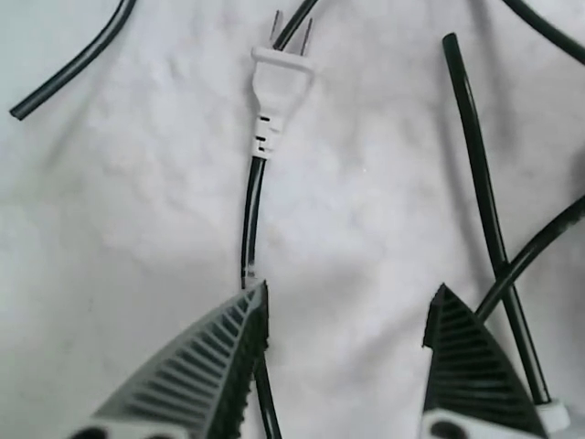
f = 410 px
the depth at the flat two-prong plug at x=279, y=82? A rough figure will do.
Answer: 146 mm
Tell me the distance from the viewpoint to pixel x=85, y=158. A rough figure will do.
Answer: 169 mm
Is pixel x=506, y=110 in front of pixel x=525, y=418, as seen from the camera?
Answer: No
